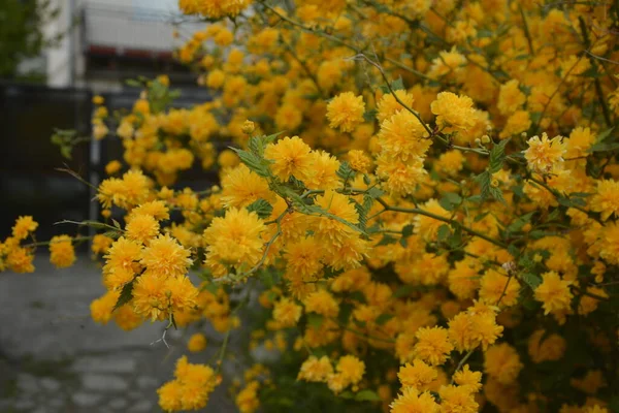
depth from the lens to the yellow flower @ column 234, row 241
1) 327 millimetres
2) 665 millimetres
2
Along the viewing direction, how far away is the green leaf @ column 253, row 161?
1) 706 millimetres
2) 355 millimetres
1
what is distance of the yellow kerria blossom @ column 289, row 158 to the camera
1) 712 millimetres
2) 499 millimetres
1
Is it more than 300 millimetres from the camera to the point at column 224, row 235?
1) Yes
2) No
1
